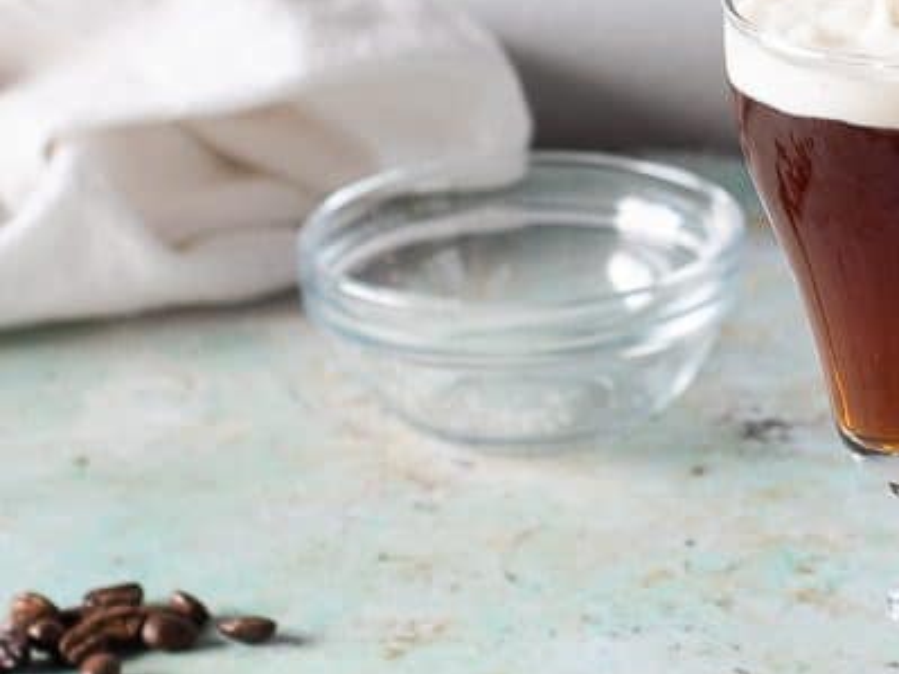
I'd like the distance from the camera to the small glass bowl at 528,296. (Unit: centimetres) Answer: Close to 102.8 cm.
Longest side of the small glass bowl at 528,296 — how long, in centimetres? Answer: I'd guess 8.8 cm.
